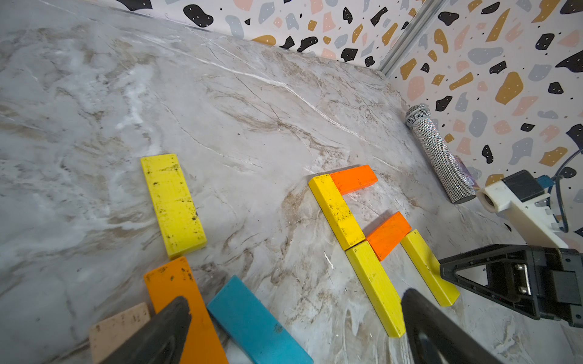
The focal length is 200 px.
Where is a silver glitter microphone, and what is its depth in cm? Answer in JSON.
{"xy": [460, 191], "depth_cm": 38.0}
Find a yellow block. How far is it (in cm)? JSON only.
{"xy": [179, 221], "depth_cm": 16.9}
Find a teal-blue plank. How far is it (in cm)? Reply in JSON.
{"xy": [252, 326], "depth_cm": 15.3}
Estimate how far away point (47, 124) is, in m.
0.179
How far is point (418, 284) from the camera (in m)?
0.261
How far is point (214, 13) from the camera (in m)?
0.371
